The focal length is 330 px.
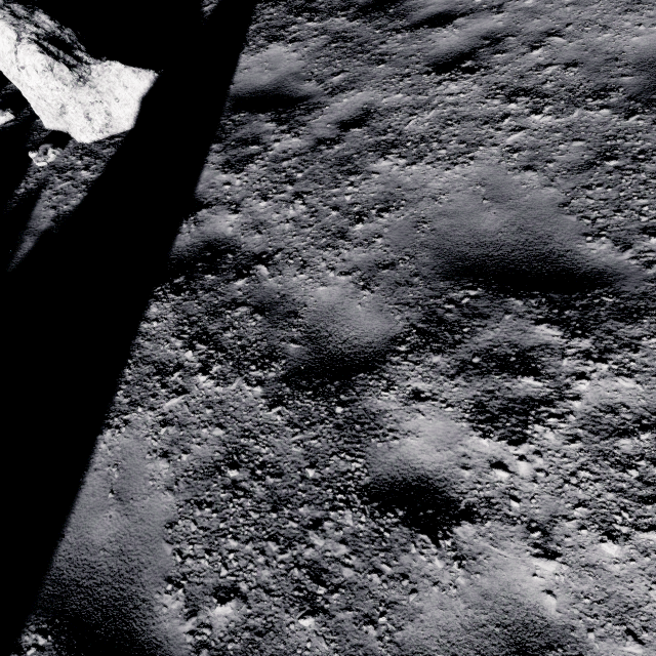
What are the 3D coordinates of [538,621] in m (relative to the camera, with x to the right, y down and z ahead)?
(1.24, 1.74, 1.94)

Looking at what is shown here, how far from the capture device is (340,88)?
14.2ft

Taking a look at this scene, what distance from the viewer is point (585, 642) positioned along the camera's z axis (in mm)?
1855

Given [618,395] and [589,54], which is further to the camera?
[589,54]

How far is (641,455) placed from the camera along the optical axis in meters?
2.05

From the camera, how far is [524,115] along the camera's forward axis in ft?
11.1

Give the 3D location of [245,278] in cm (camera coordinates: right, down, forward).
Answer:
(-87, -52, 344)

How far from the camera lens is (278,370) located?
2.92 m

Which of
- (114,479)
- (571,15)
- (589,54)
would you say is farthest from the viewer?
(571,15)

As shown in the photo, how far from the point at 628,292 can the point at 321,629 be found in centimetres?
316

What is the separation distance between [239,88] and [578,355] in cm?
560

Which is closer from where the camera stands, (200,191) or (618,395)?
(618,395)

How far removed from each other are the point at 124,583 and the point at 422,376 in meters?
2.74

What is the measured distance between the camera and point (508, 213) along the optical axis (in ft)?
9.69

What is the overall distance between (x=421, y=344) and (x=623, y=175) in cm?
228

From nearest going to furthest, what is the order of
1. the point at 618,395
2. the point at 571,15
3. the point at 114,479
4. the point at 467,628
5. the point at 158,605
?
1. the point at 467,628
2. the point at 618,395
3. the point at 158,605
4. the point at 114,479
5. the point at 571,15

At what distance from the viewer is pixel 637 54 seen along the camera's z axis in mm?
3314

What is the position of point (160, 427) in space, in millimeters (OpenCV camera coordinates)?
(-1488, 887, 2912)

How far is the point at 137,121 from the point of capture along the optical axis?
519 cm

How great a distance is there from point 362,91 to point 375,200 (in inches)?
72.2

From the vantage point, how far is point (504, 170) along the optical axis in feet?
10.4

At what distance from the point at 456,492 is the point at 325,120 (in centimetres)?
429

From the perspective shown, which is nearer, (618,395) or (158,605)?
(618,395)
